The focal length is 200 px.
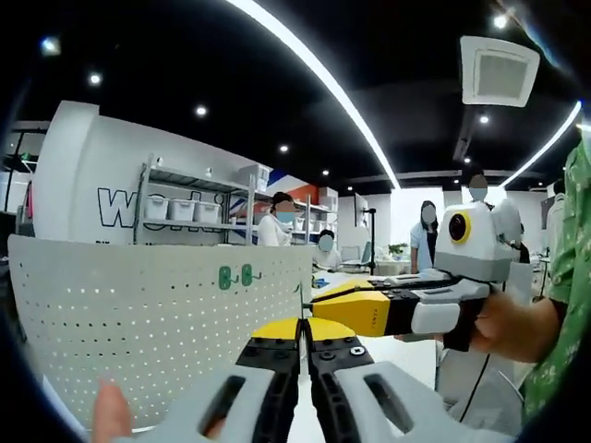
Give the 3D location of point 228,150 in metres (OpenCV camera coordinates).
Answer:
(-1.242, -1.311, 3.054)

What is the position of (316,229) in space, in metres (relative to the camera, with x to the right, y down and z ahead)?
(0.356, 0.063, 4.338)

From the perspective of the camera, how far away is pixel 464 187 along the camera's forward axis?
13.497 ft

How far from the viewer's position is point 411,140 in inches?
118.26

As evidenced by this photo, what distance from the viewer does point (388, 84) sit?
176.4cm

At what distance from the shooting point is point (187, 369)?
235 mm

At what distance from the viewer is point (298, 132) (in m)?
3.11

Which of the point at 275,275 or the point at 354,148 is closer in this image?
the point at 275,275

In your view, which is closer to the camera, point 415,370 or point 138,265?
point 138,265

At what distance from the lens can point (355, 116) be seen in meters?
2.02

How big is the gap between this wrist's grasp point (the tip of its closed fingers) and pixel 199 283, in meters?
0.23

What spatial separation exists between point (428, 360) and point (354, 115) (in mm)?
2382

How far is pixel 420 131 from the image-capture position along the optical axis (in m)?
2.64

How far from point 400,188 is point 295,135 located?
149.83 inches

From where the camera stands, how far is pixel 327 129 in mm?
3010

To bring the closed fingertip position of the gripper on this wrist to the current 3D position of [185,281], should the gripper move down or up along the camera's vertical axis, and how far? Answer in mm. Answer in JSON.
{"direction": "down", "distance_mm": 37}

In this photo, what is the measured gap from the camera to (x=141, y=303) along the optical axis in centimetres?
19.7

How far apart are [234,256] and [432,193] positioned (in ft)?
20.14

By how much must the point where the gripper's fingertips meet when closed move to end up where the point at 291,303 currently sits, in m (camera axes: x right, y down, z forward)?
(-0.021, 0.149, 0.357)

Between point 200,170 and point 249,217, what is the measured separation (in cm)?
111.7

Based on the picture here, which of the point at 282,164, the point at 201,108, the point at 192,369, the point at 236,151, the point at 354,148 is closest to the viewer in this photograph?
the point at 192,369

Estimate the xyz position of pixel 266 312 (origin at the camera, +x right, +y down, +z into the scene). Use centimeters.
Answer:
(-7.7, 19.4, 40.9)

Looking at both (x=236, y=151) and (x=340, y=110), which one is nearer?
(x=340, y=110)

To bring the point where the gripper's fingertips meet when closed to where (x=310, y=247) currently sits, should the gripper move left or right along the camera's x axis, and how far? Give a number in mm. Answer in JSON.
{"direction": "right", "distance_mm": 33}

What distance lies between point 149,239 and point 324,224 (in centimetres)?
377.5

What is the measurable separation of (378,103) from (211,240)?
10.399ft

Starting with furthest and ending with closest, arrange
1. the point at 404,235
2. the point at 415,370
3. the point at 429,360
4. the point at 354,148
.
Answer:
1. the point at 404,235
2. the point at 354,148
3. the point at 429,360
4. the point at 415,370
